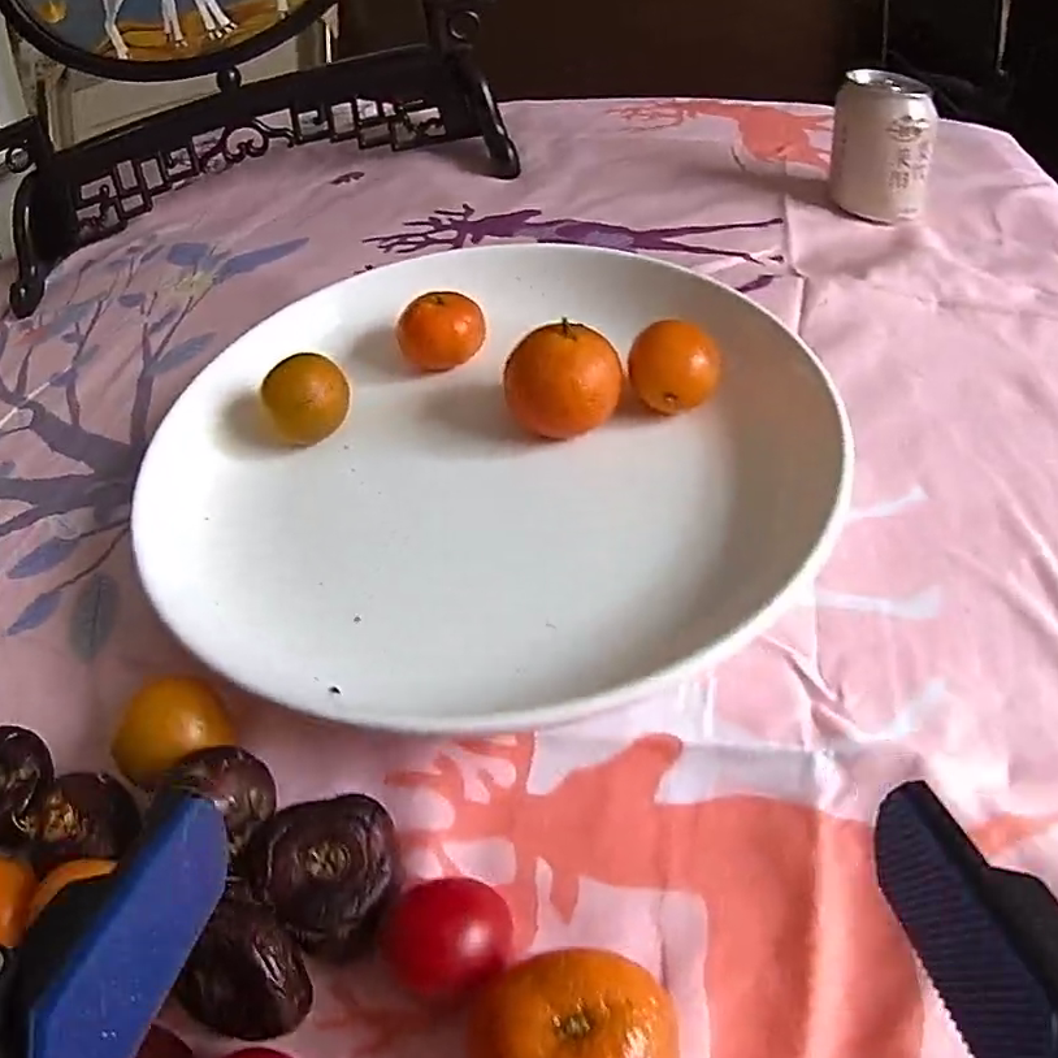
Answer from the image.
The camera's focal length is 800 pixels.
> I want to know how far the red tomato at column 443, row 939 is from the larger orange at column 563, row 378. Round it. Write numbers in words.
Nineteen centimetres.
> Determine whether the small mandarin at column 439, row 329 is narrower than 8 centimetres.
Yes.
> Please tell me whether the drink can at column 887, row 143 or the larger orange at column 563, row 378 is farther from the camera.
The drink can.
